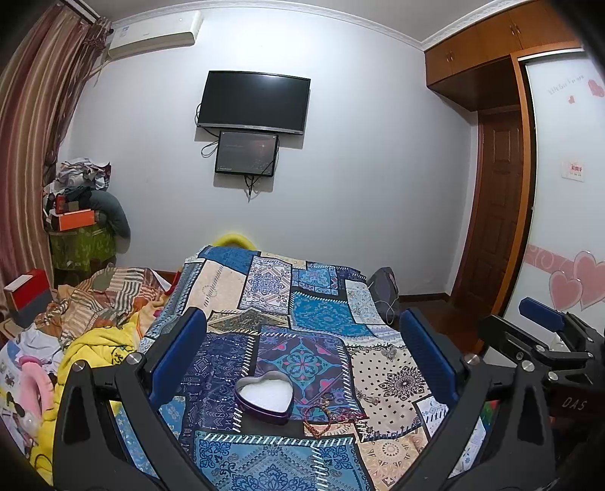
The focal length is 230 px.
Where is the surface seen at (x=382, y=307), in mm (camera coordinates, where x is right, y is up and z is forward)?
(573, -464, 1562)

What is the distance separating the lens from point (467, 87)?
1.23 m

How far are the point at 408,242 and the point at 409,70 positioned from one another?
1.57m

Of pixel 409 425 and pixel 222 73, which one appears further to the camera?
pixel 222 73

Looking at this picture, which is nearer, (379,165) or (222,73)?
(222,73)

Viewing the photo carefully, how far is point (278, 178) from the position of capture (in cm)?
155.6

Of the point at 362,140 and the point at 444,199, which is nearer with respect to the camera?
the point at 362,140

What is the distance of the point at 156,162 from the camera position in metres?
1.36

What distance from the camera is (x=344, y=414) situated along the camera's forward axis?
12.61 inches

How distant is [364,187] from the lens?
65.95 inches

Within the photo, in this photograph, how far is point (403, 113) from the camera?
1564 mm

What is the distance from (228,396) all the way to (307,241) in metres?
1.43

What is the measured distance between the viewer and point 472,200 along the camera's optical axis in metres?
1.81

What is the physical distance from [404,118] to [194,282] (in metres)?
1.88

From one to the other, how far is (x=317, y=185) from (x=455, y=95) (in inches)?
64.10

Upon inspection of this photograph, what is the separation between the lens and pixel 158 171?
1.38 meters

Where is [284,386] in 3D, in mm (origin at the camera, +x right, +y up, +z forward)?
(-33, -245, 340)
